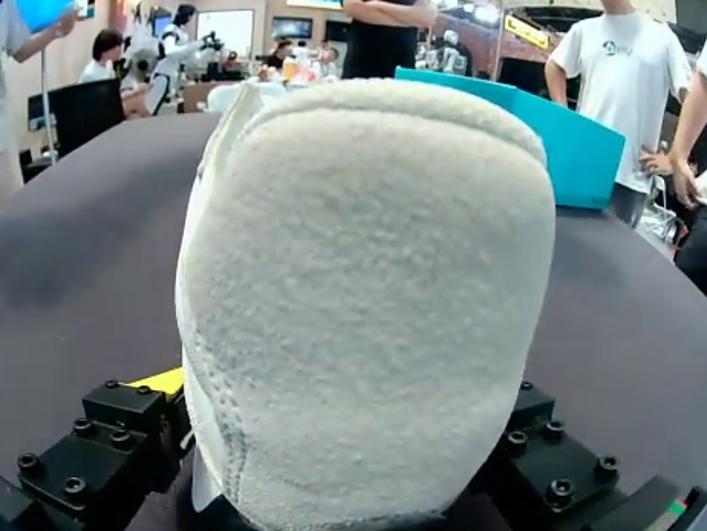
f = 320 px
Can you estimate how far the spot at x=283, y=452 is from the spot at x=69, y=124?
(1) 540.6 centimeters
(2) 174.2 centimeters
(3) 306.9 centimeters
2
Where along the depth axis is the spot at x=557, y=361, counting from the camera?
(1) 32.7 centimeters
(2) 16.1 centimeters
2
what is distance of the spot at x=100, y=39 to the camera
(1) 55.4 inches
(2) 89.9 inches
1
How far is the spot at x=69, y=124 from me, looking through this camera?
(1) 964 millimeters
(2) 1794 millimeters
1
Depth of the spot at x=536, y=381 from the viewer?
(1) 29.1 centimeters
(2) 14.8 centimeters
2
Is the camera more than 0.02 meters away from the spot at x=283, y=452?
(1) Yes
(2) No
1
